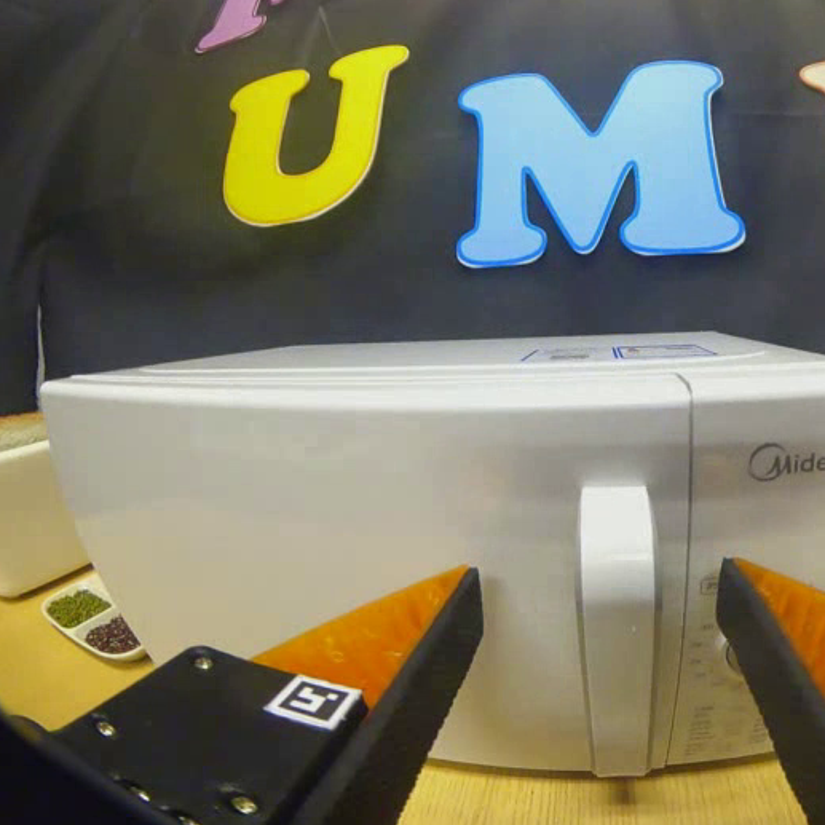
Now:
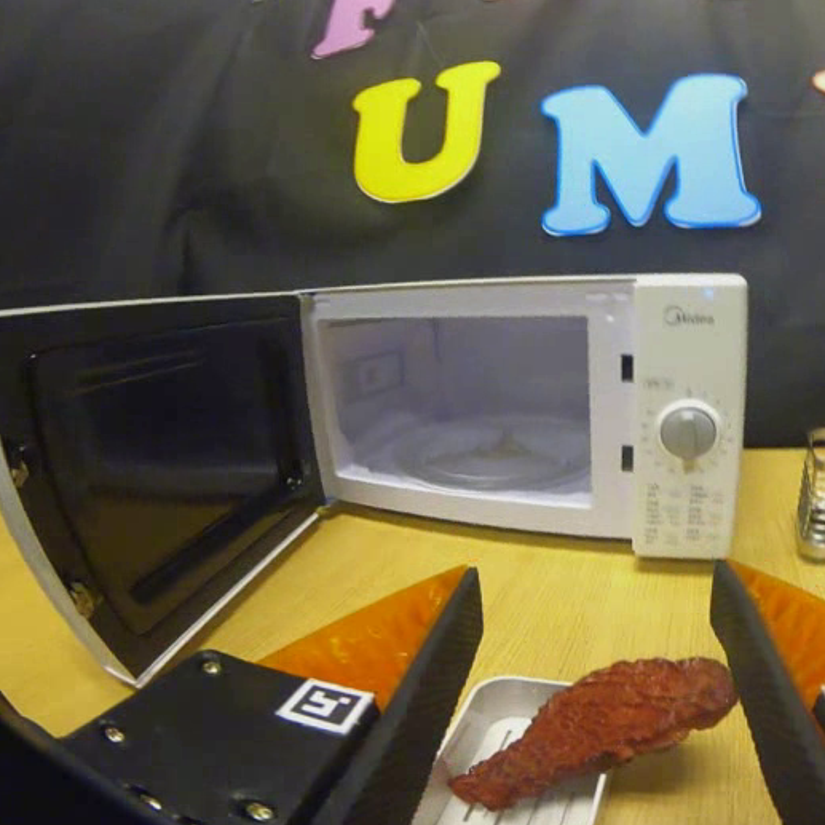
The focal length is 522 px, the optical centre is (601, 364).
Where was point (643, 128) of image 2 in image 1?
[591, 127]
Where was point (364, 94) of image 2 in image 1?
[244, 91]
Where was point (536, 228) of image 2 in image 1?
[450, 258]
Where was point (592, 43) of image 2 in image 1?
[528, 24]
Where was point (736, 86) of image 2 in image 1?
[709, 76]
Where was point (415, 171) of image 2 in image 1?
[294, 184]
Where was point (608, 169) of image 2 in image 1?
[545, 180]
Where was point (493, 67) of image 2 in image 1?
[400, 53]
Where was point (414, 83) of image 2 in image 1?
[302, 75]
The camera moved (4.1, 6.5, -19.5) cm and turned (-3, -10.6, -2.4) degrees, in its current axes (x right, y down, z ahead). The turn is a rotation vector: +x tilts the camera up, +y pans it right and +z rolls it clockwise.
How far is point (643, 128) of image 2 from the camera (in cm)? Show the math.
Match in image 1: (591, 127)
Lens distortion: too large to triangulate
Estimated depth ~ 74.8 cm
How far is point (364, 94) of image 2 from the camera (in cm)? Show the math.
Match in image 1: (244, 91)
Lens distortion: too large to triangulate
Estimated depth ~ 83.0 cm
